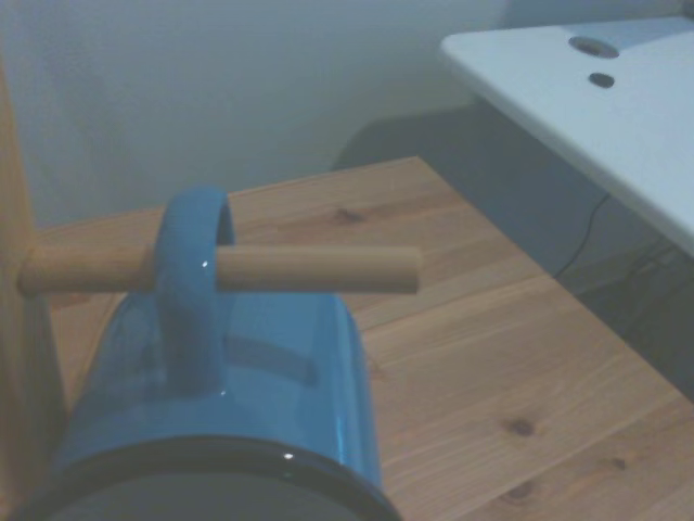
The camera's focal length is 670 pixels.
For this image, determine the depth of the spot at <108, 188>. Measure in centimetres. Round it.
85 cm
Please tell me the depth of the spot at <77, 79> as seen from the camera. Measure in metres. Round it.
0.74 m
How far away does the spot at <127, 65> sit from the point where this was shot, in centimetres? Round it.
76 cm
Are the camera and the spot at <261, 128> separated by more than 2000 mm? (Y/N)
N
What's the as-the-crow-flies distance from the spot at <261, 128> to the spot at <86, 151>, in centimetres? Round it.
23 cm
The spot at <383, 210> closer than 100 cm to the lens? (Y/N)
Y
